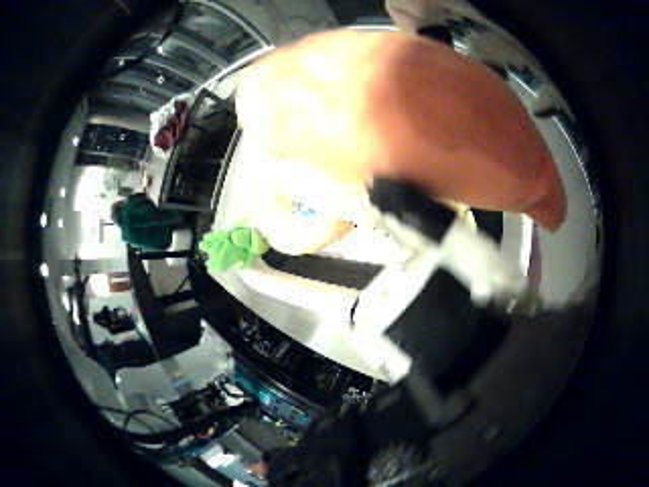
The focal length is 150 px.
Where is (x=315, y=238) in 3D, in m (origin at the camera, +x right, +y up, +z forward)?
(-0.005, 0.002, 0.133)

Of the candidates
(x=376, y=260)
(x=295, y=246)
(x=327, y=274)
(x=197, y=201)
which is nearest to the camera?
(x=295, y=246)

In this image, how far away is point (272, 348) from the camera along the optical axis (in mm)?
322

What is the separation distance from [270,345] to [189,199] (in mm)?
2190

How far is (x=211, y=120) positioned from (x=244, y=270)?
266.1 centimetres

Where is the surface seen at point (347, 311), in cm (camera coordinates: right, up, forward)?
(2.2, -5.9, 11.9)

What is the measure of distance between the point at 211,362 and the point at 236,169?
49.5 cm

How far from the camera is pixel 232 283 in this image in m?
0.347

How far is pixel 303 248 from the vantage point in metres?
0.139

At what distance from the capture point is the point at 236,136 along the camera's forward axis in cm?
106.1

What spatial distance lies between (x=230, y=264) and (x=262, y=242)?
0.039m

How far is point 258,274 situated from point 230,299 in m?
0.616

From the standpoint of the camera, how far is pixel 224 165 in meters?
1.089

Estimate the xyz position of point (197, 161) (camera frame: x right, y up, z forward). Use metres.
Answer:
(-1.446, 0.924, 1.338)

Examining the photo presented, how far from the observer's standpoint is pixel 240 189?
1.088 feet

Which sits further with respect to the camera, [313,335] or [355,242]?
[313,335]

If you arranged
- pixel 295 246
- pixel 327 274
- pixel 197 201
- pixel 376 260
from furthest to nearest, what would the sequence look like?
pixel 197 201 > pixel 376 260 > pixel 327 274 > pixel 295 246

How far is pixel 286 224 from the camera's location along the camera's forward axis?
0.133 m

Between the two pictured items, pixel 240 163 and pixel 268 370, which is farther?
pixel 240 163

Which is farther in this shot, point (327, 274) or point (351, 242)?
point (351, 242)

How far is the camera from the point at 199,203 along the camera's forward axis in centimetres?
145.8

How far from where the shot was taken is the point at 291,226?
5.20 inches

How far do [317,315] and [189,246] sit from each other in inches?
76.67
